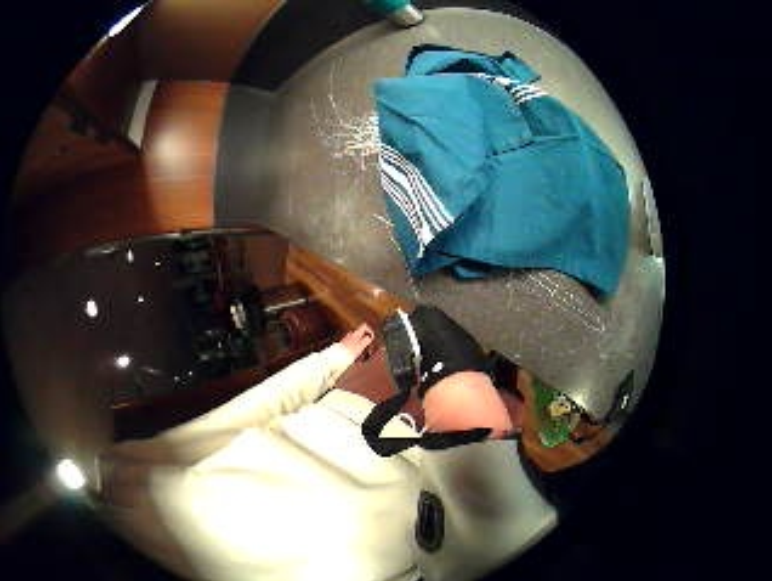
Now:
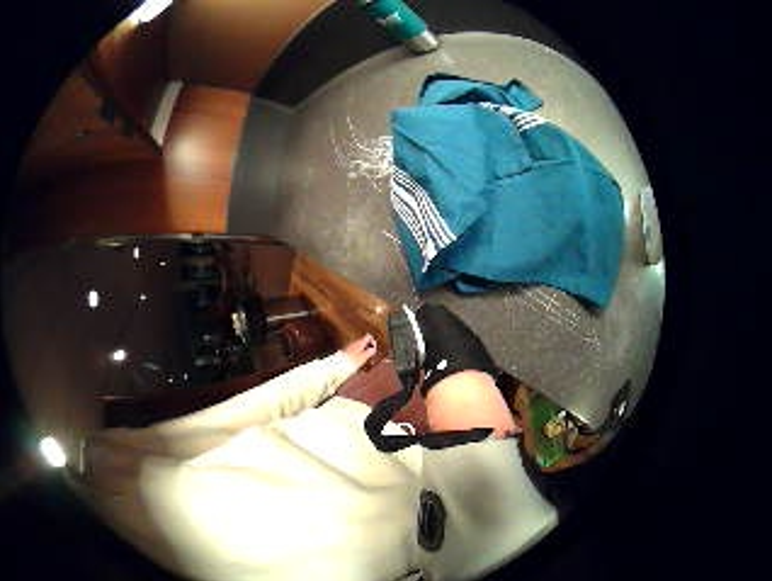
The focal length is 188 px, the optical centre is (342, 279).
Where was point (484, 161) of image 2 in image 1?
[480, 135]
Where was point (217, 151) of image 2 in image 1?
[197, 145]
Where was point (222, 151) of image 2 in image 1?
[202, 145]
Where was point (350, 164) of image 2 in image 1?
[336, 144]
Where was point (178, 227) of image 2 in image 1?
[165, 227]
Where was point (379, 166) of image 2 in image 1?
[367, 145]
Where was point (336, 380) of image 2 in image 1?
[334, 372]
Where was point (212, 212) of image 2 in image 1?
[198, 208]
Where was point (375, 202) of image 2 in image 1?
[364, 184]
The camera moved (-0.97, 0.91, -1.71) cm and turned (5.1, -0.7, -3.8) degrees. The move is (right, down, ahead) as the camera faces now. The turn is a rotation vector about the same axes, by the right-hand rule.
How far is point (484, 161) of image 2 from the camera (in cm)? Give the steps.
In image 1: (480, 135)
Lens distortion: too large to triangulate
Depth ~ 15.2 cm
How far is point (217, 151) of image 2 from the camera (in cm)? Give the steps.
In image 1: (197, 145)
Lens distortion: too large to triangulate
Depth ~ 55.5 cm
